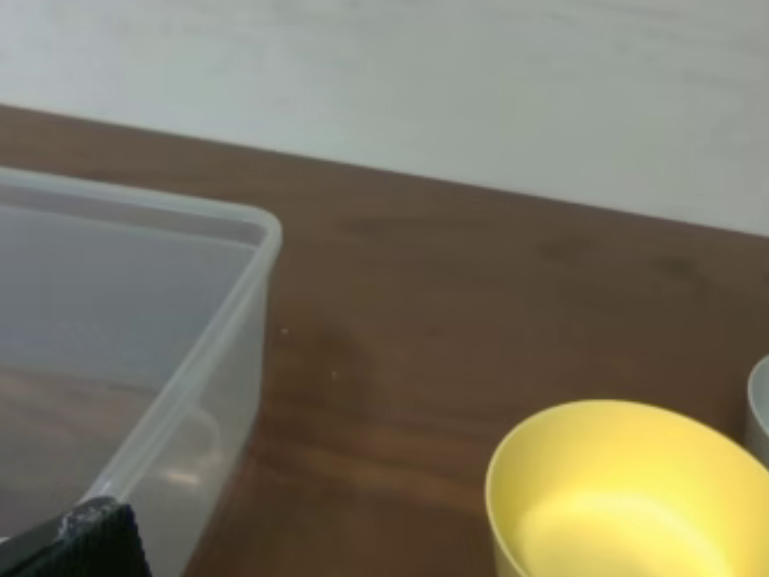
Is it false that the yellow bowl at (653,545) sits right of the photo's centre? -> no
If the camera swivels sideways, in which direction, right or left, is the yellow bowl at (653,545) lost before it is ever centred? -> left
